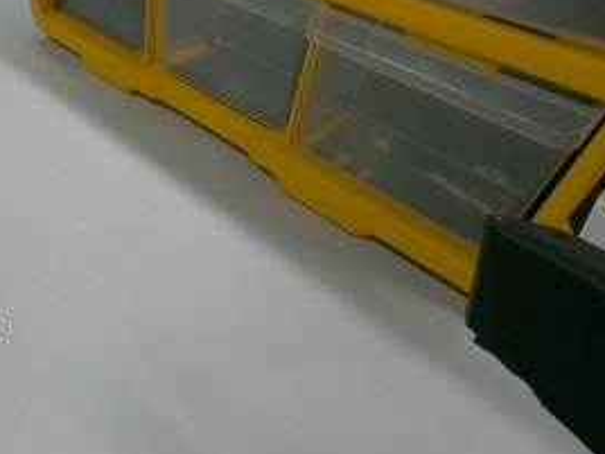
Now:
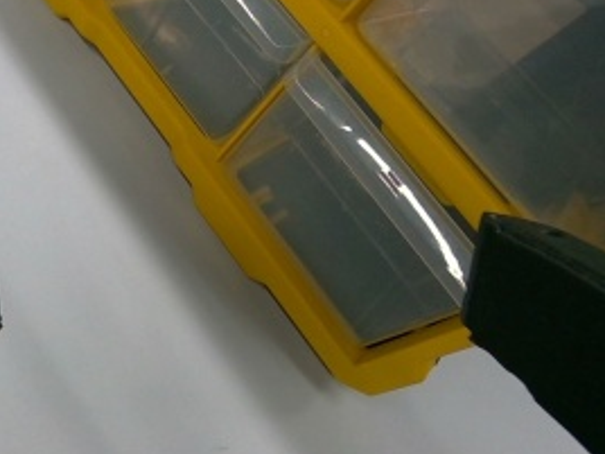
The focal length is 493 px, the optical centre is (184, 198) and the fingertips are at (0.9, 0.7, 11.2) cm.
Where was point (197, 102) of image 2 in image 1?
[256, 106]
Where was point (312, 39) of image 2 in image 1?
out of view
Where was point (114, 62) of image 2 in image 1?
[180, 105]
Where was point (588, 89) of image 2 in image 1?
out of view
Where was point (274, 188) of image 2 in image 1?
[351, 154]
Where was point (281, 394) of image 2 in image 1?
[419, 326]
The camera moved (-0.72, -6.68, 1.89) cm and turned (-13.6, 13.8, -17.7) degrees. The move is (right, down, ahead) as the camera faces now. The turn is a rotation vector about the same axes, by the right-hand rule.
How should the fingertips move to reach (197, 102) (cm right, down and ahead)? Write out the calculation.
In image 1: (256, 106)
Lens distortion: small
Without the rotation = (256, 106) rotated by (13.6, -13.8, 17.7) degrees = (184, -10)
Parallax in y = -10 - 102 = -112 px
Pixels from centre = -10 - 198 = -208 px
Depth = (focal length * move down - pixels from centre * move ahead) / parallax = (493 * (-6.68) - (-208) * 1.89) / (-112) = (-3293.24 - (-393.12)) / (-112) = -2900.12 / (-112) = 25.9 cm
Right of the camera = (x - centre x) * depth / focal length = (197 - 184) * 25.9 / 493 = 0.7 cm
Down from the camera = (y - centre y) * depth / focal length = (102 - 198) * 25.9 / 493 = -5.0 cm
Offset = (right, down, depth) - fingertips = (0.7, -5.0, 25.9) - (0.9, 0.7, 11.2) = (-0.2, -5.7, 14.7) cm
Between the fingers? no
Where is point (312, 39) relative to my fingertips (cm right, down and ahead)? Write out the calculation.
In image 1: out of view, so can't triangulate
Estimated depth ~ 19.4 cm
Right of the camera = (x - centre x) * depth / focal length = (312 - 184) * 19.4 / 493 = 5.0 cm
Down from the camera = (y - centre y) * depth / focal length = (39 - 198) * 19.4 / 493 = -6.3 cm
Offset = (right, down, depth) - fingertips = (5.0, -6.3, 19.4) - (0.9, 0.7, 11.2) = (4.1, -7.0, 8.2) cm
Between the fingers? no
